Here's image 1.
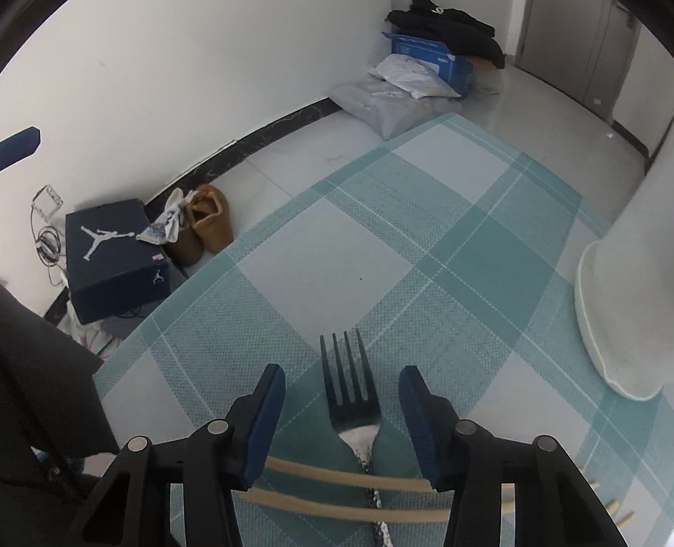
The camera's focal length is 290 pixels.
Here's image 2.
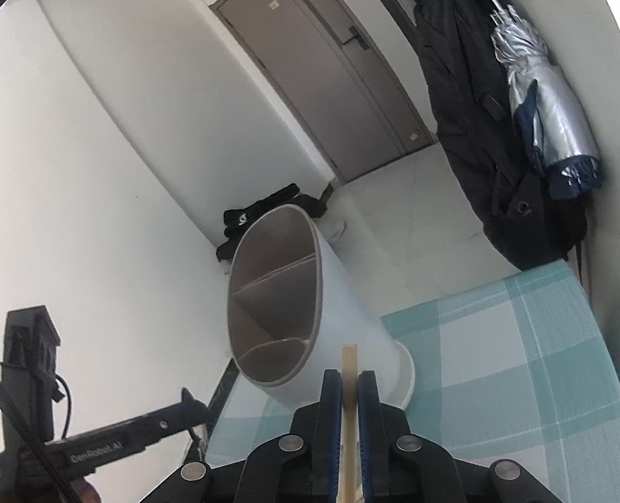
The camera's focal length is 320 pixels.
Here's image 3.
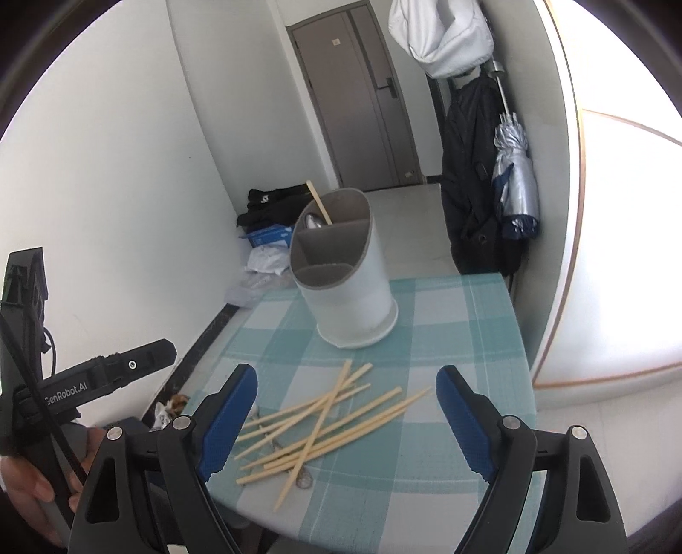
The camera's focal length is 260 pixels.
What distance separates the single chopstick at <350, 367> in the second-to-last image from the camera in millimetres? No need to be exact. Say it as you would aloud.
one hundred fourteen millimetres
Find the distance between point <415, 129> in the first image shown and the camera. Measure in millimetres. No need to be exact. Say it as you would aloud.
two hundred twenty millimetres
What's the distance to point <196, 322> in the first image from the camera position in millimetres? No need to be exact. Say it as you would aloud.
one hundred forty-two millimetres
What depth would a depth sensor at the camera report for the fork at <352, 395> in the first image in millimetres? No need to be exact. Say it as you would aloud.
one hundred twenty millimetres
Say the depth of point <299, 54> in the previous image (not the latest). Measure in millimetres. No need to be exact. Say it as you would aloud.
two thousand ninety-eight millimetres
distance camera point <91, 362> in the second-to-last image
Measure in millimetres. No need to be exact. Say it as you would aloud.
eight hundred twenty-three millimetres
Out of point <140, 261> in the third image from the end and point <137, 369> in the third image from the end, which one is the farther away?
point <140, 261> in the third image from the end
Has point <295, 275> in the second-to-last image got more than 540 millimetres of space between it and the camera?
nope
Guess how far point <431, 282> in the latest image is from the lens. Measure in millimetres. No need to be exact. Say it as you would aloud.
four hundred three millimetres
